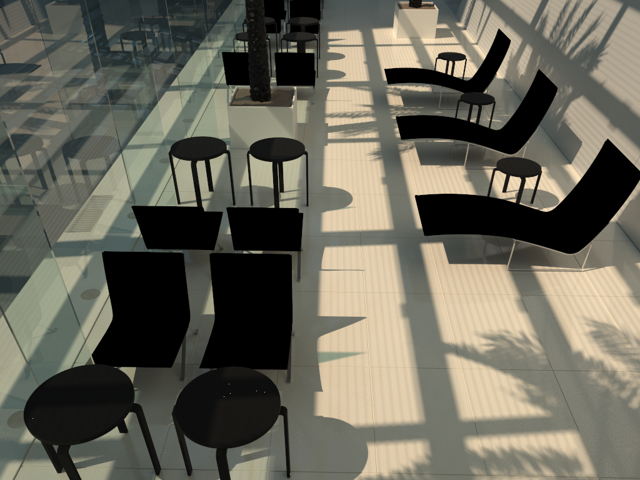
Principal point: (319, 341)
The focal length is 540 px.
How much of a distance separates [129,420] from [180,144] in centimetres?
389

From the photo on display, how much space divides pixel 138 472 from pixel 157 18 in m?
6.07

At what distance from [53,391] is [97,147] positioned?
285 centimetres

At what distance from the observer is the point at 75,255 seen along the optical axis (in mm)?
4926

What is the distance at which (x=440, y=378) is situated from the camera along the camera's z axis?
4.81 metres

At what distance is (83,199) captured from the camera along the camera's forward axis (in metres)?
5.06

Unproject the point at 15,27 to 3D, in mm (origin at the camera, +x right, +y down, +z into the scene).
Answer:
(-2192, -2256, 3921)

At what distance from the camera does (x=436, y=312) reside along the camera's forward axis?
5.51m

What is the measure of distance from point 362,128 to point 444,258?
4110mm

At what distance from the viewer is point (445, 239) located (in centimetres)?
657

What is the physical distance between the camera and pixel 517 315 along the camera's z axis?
547cm

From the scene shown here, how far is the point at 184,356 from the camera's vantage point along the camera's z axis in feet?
15.7

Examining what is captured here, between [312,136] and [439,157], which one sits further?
[312,136]

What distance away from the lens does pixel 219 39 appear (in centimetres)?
1032

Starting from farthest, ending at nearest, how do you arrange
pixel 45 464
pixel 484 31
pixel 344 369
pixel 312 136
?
pixel 484 31 → pixel 312 136 → pixel 344 369 → pixel 45 464

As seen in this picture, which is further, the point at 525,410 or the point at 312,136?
the point at 312,136

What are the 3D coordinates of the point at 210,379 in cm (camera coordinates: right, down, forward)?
(-74, 26, 370)

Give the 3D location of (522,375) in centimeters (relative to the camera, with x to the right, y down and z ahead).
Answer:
(180, 31, 483)

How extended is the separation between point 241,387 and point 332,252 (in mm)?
3089

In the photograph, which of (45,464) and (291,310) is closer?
(45,464)

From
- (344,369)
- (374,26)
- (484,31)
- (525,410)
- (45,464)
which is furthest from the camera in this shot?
(374,26)

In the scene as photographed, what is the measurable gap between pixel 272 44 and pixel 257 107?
6.63 m

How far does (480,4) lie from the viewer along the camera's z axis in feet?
45.7
